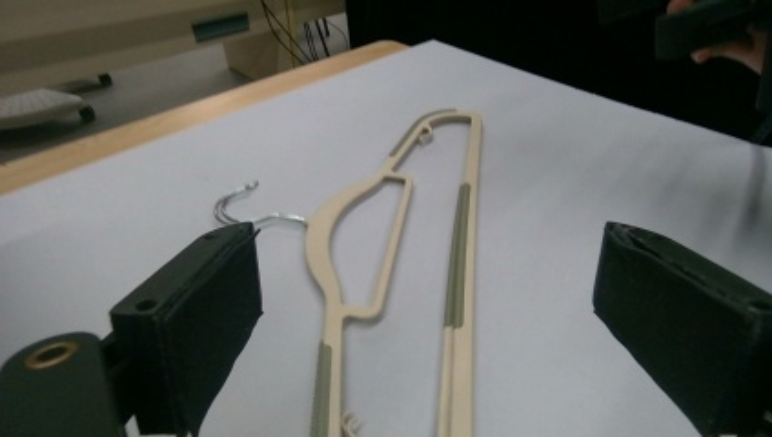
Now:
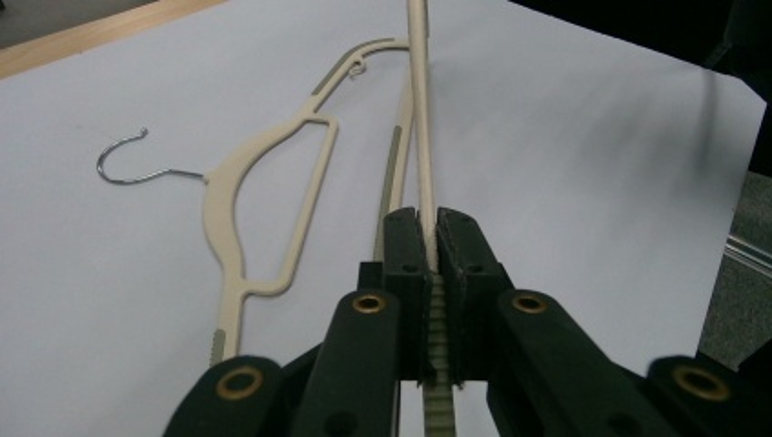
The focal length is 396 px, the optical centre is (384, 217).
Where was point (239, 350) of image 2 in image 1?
[344, 366]
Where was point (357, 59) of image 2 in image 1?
[426, 126]
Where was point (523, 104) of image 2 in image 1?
[574, 169]
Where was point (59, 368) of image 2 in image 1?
hidden
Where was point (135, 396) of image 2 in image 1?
[260, 392]
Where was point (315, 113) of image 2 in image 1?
[393, 172]
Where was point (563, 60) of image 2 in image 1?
[608, 132]
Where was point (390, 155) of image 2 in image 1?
[459, 209]
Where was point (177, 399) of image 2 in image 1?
[293, 398]
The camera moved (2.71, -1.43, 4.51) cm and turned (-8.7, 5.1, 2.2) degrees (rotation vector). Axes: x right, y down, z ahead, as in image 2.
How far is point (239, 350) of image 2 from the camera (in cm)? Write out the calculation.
Same point in image 1: (344, 366)
Lens distortion: small
With the camera's turn undone = (344, 366) rotated by (8.7, -5.1, -2.2) degrees = (315, 304)
Parallax in x = 315 − 239 = 76 px
Pixels from centre = 315 − 384 = -69 px
Depth = (focal length × move right − pixels from centre × move ahead) ÷ parallax = (396 × 2.71 − (-69) × 4.51) ÷ 76 = (1073.16 − (-311.19)) ÷ 76 = 1384.35 ÷ 76 = 18.2 cm
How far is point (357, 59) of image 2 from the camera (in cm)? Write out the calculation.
Same point in image 1: (426, 126)
Lens distortion: small
With the camera's turn undone = (426, 126) rotated by (8.7, -5.1, -2.2) degrees = (387, 60)
Parallax in x = 387 − 357 = 30 px
Pixels from centre = 387 − 384 = 3 px
Depth = (focal length × move right − pixels from centre × move ahead) ÷ parallax = (396 × 2.71 − 3 × 4.51) ÷ 30 = (1073.16 − 13.53) ÷ 30 = 1059.63 ÷ 30 = 35.3 cm
